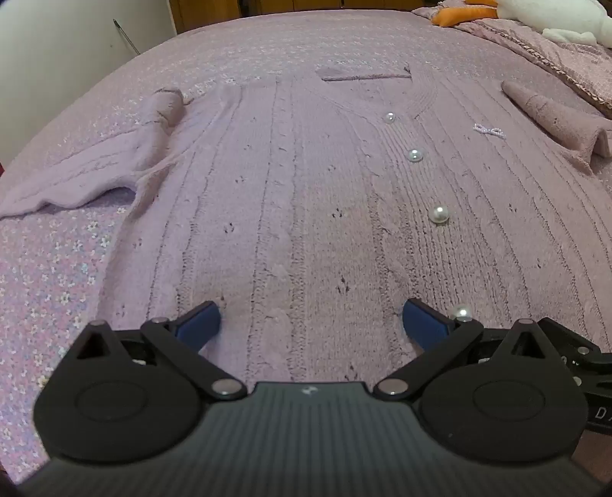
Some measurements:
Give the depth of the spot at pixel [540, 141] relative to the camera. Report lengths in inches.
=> Its depth is about 9 in.
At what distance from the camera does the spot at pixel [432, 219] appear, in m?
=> I'd say 0.17 m.
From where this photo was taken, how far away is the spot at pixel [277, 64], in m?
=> Somewhere near 0.40 m.
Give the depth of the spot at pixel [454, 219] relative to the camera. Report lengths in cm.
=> Depth: 16 cm.
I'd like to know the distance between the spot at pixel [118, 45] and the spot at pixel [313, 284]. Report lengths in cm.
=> approx 291 cm
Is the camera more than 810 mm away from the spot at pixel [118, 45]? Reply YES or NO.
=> YES.
